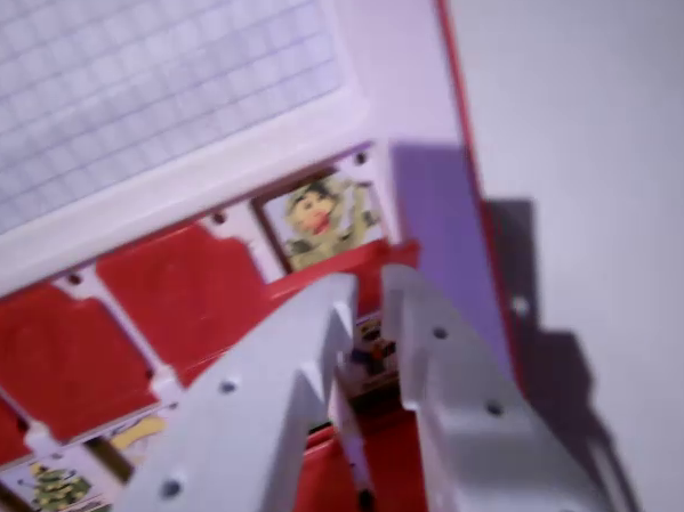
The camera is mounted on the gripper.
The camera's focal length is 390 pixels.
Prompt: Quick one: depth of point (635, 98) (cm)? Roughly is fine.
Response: It's about 14 cm away.

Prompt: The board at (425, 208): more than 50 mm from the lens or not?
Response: Yep.

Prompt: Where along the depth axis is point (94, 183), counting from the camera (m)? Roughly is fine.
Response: 0.07 m or so.

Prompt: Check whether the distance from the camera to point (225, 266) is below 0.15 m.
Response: Yep.

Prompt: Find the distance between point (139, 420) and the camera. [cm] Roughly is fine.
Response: Estimated at 10 cm.

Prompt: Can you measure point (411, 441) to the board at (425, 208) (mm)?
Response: Approximately 62 mm.

